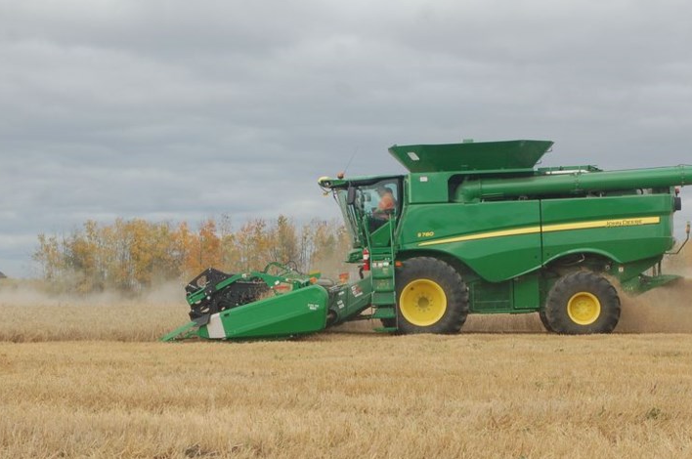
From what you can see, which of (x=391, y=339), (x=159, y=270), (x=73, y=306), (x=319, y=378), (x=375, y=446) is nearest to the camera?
(x=375, y=446)

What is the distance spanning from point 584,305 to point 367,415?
9.75 metres

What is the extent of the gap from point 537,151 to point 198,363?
7814mm

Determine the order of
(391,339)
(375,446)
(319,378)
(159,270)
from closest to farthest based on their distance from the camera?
1. (375,446)
2. (319,378)
3. (391,339)
4. (159,270)

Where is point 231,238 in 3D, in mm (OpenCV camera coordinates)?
(-6467, 524, 52904)

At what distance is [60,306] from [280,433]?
69.9ft

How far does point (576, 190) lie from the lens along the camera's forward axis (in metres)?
15.8

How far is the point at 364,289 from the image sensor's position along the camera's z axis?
625 inches

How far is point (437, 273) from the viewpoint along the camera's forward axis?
50.9 ft

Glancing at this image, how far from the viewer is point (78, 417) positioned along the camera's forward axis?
5.82m

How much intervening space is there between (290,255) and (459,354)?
91.3ft

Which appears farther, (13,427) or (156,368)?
(156,368)

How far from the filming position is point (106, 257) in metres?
52.9

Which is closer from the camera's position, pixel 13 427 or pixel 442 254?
pixel 13 427

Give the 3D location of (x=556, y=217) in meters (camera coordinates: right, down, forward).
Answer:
(3.45, -0.20, 15.52)

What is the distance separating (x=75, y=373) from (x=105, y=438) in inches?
177

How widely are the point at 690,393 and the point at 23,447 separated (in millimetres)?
4942

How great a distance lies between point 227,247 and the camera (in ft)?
173

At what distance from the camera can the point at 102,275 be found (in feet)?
170

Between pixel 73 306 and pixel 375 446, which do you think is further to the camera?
pixel 73 306

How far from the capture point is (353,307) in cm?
1584

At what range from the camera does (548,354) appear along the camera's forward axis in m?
11.6

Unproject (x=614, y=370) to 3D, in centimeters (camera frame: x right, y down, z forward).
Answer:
(262, 138, 927)
